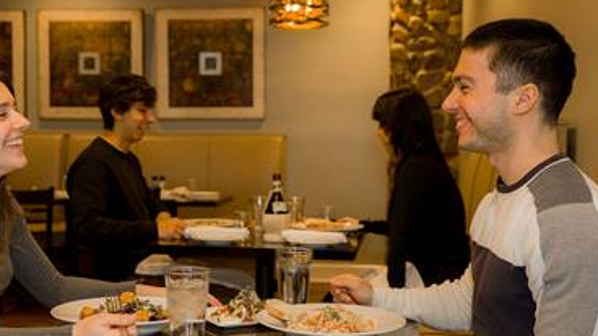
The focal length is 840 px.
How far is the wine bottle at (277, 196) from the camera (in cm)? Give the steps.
Edges: (276, 173), (276, 214)
Physical span ≈ 17.1 cm
Span in pixels = 214 - 173 = 41 px
Distance from the camera = focal length · physical span / span in pixels = 840 · 17.1 / 41 = 350.3 cm
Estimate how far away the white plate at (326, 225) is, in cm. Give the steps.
Edges: (291, 224), (361, 225)
Physical span ≈ 29.9 cm
Span in pixels = √((361 - 291)² + (225 - 224)²) = 70 px
Distance from the camera = focal length · physical span / span in pixels = 840 · 29.9 / 70 = 358.8 cm
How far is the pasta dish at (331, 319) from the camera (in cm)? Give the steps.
Edges: (288, 320), (375, 323)
Physical span ≈ 16.8 cm
Span in pixels = √((375 - 288)² + (323 - 320)²) = 87 px
Distance from the camera = focal length · physical span / span in pixels = 840 · 16.8 / 87 = 162.2 cm
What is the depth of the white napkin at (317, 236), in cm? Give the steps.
Edges: (281, 235), (346, 239)
Physical span ≈ 25.3 cm
Span in pixels = √((346 - 281)² + (239 - 235)²) = 65 px
Distance from the camera = focal length · physical span / span in pixels = 840 · 25.3 / 65 = 327.0 cm
